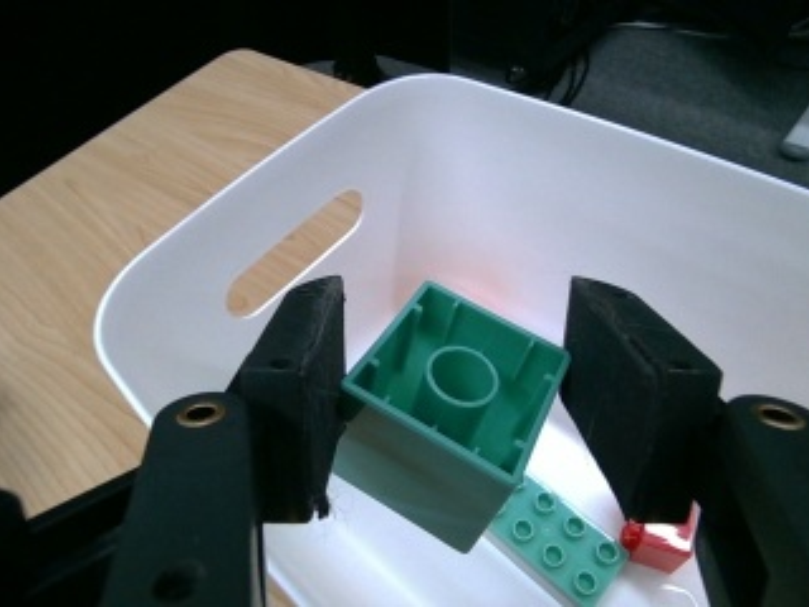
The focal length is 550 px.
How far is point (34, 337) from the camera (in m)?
0.380
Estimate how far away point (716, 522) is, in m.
0.071
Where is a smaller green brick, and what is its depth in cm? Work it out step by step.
Location: (547, 537)
Edge pixels: (533, 576), (577, 517)
Size in the image = sqrt((577 - 533)^2 + (576 - 517)^2) = 74 px
Real size: about 3.2 cm
Distance from the camera = focal length * real size / size in the image = 550 * 3.2 / 74 = 23.8 cm
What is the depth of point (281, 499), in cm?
7.9
